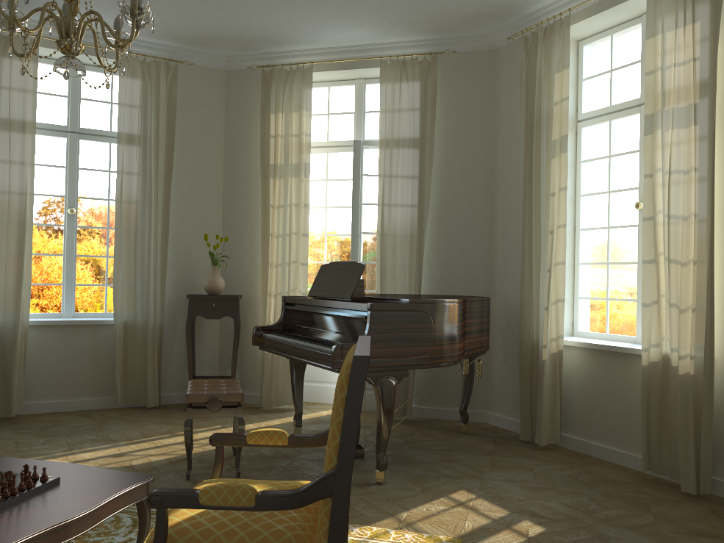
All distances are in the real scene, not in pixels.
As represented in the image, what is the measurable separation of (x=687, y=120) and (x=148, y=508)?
380 centimetres

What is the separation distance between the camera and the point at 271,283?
21.3ft

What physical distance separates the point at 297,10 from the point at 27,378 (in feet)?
13.5

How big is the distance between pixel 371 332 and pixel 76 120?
4204mm

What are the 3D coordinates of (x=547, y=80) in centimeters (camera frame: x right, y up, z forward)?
(148, 153, 521)

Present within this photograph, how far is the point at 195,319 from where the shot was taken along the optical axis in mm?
6602

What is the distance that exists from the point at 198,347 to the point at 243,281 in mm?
829

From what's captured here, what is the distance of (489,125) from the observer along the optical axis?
20.0ft

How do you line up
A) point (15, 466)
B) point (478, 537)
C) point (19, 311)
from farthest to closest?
point (19, 311) → point (478, 537) → point (15, 466)

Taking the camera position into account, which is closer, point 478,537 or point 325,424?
point 478,537

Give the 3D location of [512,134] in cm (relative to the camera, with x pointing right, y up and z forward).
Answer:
(136, 123, 586)

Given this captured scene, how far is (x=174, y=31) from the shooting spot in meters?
6.13

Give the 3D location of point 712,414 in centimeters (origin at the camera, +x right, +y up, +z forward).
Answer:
(215, -88, 400)

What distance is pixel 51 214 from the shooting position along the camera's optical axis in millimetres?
6388

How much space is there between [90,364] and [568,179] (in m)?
4.73

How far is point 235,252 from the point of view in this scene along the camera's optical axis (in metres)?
6.83

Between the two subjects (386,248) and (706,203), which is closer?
(706,203)

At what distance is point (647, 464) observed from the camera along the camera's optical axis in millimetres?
4319

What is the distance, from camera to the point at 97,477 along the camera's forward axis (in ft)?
8.47

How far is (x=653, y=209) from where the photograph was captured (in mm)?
4367

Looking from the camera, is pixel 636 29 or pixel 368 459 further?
pixel 636 29

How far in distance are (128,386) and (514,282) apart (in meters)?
3.81

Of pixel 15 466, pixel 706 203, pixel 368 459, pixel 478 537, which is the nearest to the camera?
pixel 15 466
